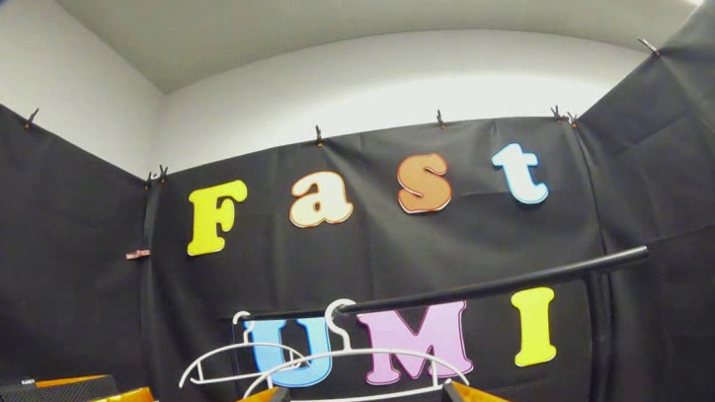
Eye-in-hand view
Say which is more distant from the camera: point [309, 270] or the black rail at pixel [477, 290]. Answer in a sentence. Depth comparison of point [309, 270] and the black rail at pixel [477, 290]: the farther is point [309, 270].
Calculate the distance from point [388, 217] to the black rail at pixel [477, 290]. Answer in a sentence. From point [388, 217] to the black rail at pixel [477, 290] it is 77.2 cm.
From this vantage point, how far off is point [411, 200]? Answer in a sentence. Point [411, 200] lies at roughly 110.8 cm from the camera.
